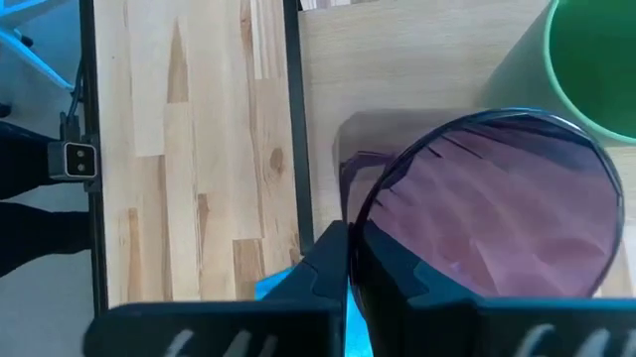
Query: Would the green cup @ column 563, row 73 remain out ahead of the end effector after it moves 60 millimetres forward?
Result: yes
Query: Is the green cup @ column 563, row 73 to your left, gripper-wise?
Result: no
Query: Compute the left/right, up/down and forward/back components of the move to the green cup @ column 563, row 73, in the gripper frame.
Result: right: 149 millimetres; up: 47 millimetres; forward: 129 millimetres
